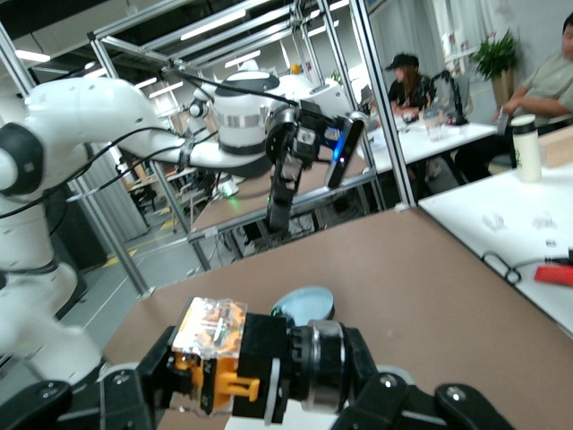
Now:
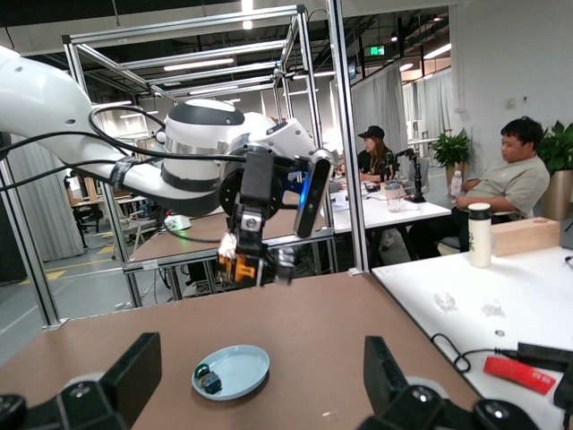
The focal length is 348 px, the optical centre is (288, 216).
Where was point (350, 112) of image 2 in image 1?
[374, 53]
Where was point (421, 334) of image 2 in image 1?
[471, 256]
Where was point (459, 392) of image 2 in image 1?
[512, 302]
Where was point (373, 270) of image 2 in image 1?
[420, 203]
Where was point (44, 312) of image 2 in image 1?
[135, 284]
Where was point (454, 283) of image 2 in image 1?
[502, 203]
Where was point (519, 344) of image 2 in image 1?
[570, 250]
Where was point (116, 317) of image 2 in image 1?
[194, 281]
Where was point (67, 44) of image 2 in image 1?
[93, 40]
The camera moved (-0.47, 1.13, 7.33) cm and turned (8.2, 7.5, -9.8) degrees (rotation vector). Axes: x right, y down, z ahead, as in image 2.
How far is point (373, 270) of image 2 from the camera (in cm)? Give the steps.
In image 1: (420, 203)
Lens distortion: small
Without the rotation = (420, 203) rotated by (-8.2, -7.5, 9.8) degrees = (367, 271)
Disparity in x = 367 - 373 = -6 px, too small to triangulate
Estimated depth ≈ 130.4 cm
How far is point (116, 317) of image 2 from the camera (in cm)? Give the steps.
In image 1: (194, 281)
Lens distortion: small
Without the rotation = (194, 281) rotated by (-8.2, -7.5, 9.8) degrees = (124, 316)
Disparity in x = 124 - 116 = 8 px, too small to triangulate
Estimated depth ≈ 122.0 cm
